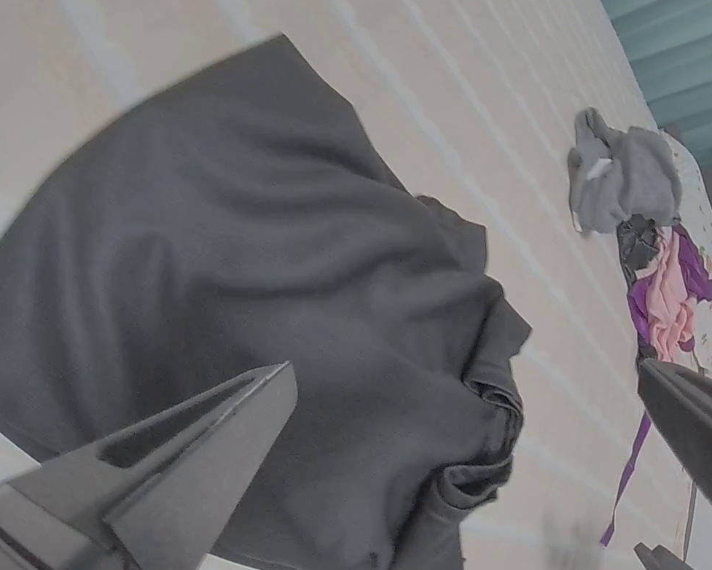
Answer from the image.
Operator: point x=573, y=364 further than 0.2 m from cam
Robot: yes
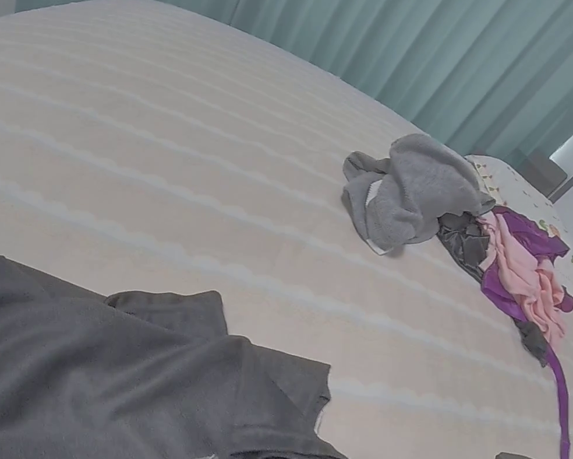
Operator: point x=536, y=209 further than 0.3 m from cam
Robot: yes
